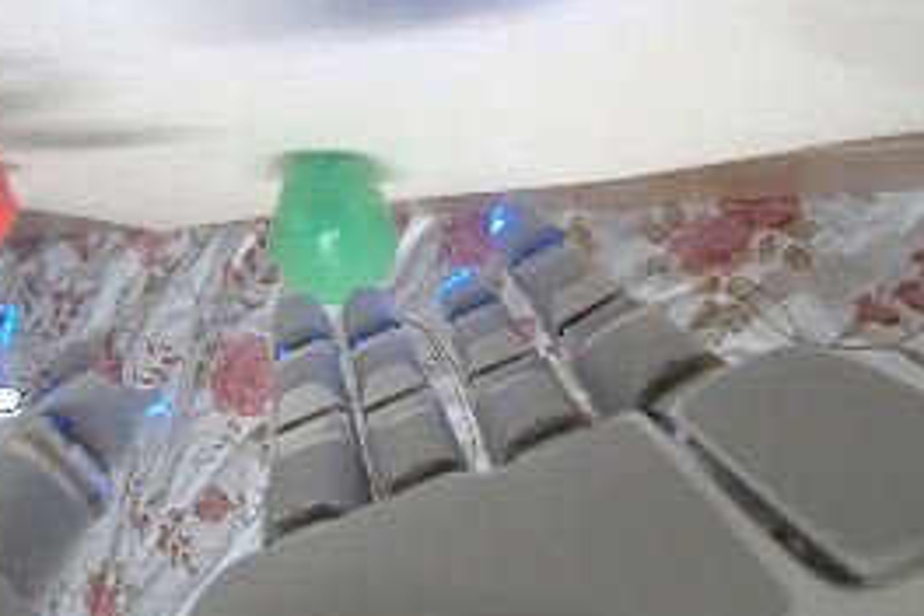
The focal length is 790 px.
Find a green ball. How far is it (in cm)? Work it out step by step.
Position in the image: (334, 239)
Endpoints: (271, 229), (393, 229)
Size in pixels = 393 - 271 = 122 px
Physical size ~ 6.4 cm
Distance from the camera = focal length * physical size / size in pixels = 790 * 6.4 / 122 = 41.4 cm
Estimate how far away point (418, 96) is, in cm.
30.3
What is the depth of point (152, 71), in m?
0.28
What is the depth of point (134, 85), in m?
0.29
